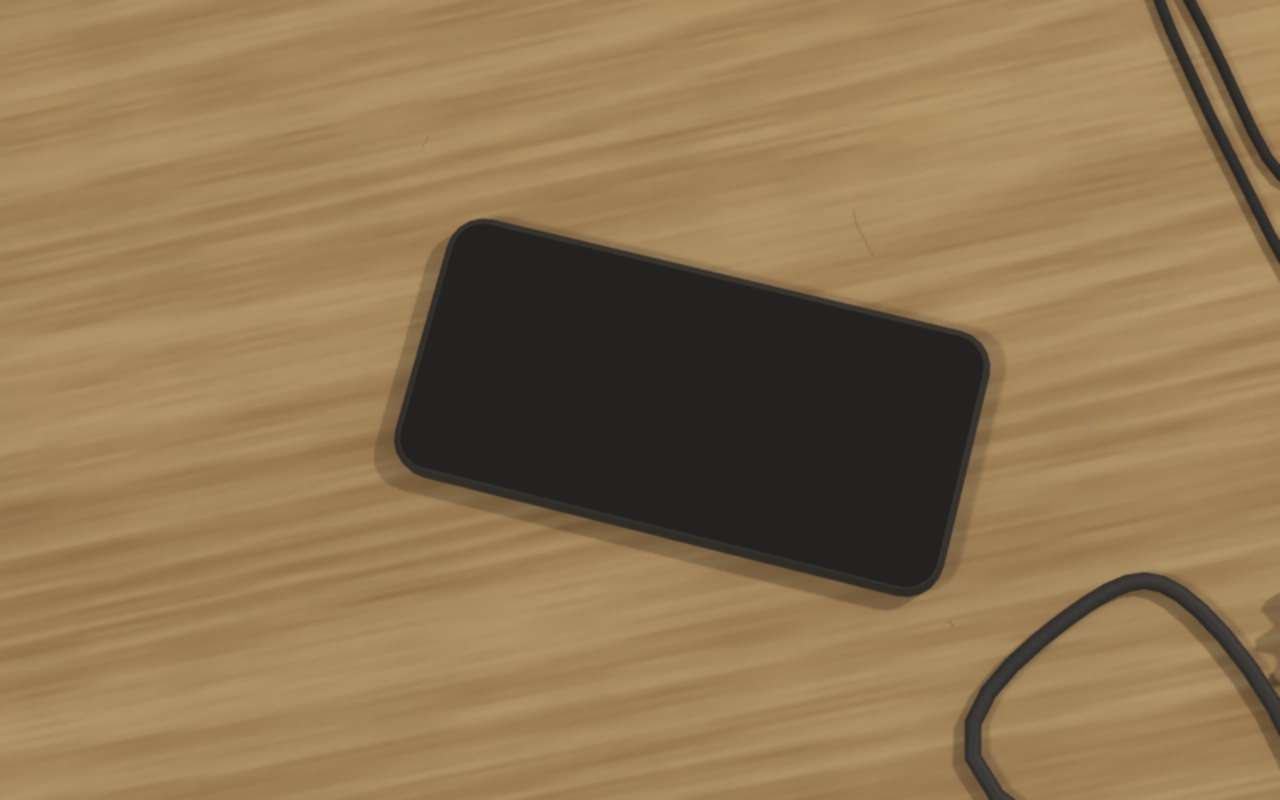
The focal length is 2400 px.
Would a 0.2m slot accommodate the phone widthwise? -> yes
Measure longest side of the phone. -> 0.156m
